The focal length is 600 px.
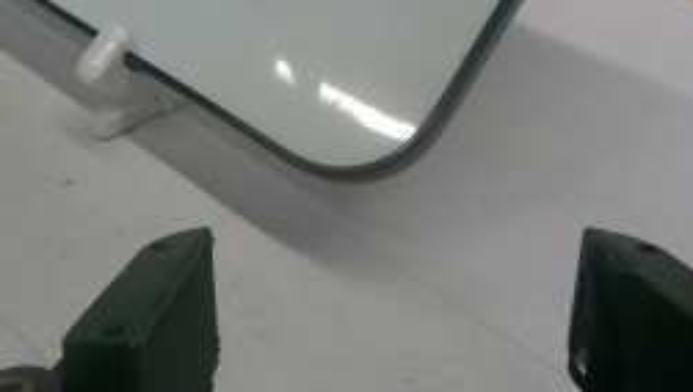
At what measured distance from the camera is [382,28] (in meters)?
0.18

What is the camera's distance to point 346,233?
0.20 metres

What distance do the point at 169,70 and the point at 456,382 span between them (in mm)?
135

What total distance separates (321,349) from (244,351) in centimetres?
2.2

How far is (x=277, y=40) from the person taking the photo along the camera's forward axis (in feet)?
0.63

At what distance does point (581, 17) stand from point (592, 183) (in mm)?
140

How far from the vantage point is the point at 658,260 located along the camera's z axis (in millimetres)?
85

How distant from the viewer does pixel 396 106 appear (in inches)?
6.88

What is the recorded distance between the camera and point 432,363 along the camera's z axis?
0.560ft

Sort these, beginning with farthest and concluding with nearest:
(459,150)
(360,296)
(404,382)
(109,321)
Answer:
1. (459,150)
2. (360,296)
3. (404,382)
4. (109,321)

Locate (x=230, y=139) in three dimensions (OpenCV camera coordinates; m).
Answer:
(-0.044, -0.021, 0.231)

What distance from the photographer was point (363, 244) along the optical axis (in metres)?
0.20

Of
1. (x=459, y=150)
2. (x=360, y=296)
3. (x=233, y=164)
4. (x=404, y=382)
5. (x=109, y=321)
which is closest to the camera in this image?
(x=109, y=321)

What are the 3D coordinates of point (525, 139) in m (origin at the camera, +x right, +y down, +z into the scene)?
(0.075, -0.023, 0.254)

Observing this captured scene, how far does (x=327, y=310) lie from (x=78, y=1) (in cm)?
14.6

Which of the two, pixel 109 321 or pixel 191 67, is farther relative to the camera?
pixel 191 67

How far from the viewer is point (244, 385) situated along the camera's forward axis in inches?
6.30

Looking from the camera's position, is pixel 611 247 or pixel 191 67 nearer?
pixel 611 247

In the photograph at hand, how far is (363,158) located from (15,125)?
0.14 metres

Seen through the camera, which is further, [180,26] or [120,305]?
[180,26]

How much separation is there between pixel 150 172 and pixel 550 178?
15.2 cm

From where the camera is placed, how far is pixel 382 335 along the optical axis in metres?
0.18

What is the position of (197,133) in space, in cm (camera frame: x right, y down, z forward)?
(-5.7, -2.3, 23.1)
